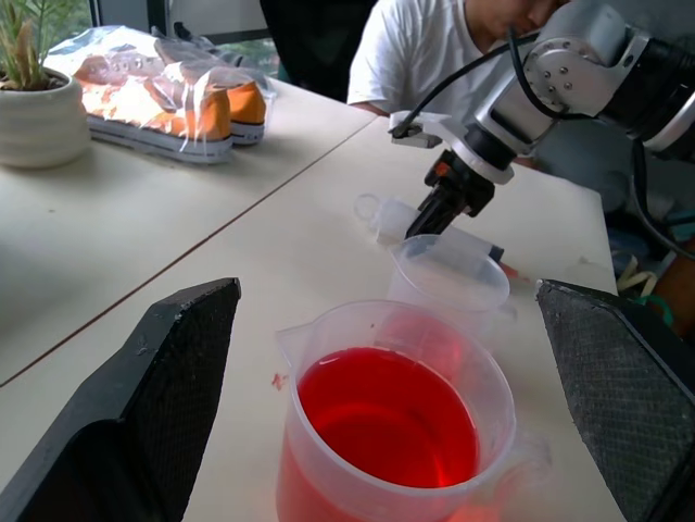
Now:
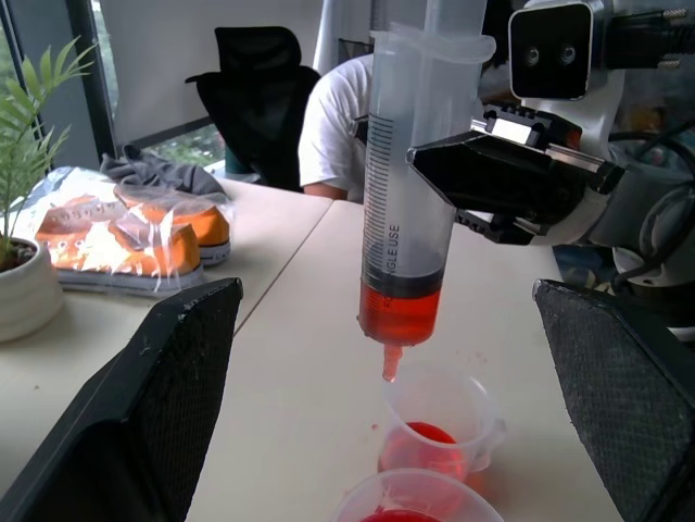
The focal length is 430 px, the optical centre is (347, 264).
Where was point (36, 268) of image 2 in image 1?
[65, 98]
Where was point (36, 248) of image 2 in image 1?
[68, 80]
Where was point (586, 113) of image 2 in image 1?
out of view
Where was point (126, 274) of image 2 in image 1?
[154, 130]
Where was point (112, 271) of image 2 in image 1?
[141, 125]
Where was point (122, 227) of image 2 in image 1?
[157, 86]
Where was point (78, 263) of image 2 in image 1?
[109, 113]
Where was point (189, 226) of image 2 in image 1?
[224, 92]
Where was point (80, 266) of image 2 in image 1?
[111, 116]
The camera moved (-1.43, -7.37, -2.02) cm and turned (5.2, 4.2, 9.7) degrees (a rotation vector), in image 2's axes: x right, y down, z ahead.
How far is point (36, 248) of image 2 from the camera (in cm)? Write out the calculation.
Match in image 1: (68, 80)
Lens distortion: small
Without the rotation = (68, 80) rotated by (-5.2, -4.2, -9.7) degrees = (5, 169)
Parallax in y = 169 − 248 = -79 px
Pixels from centre = 169 − 264 = -95 px
Depth = (focal length × move down − pixels from centre × move ahead) / parallax = (430 × (-7.37) − (-95) × (-2.02)) / (-79) = (-3169.1 − 191.9) / (-79) = -3361 / (-79) = 42.5 cm
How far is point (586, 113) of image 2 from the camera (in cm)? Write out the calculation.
Match in image 1: out of view, so can't triangulate
Estimated depth ≈ 20.7 cm
